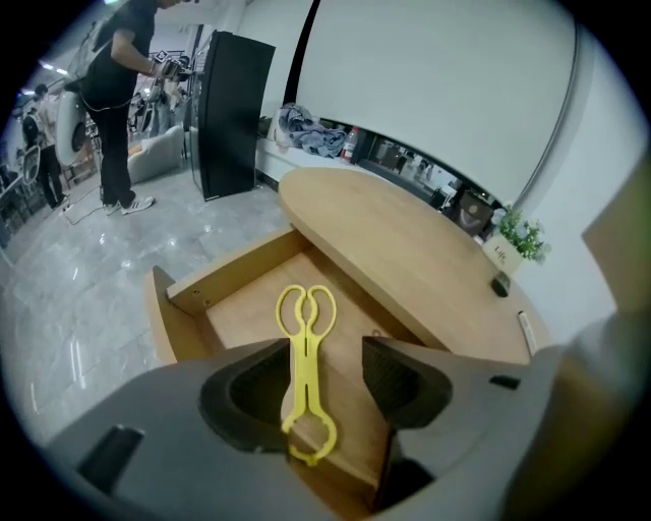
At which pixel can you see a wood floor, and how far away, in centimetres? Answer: wood floor not visible
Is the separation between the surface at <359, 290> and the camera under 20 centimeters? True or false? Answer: false
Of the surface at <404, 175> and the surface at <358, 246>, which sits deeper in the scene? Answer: the surface at <404, 175>
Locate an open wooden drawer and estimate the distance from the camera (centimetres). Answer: <234, 275>, 18.9 centimeters
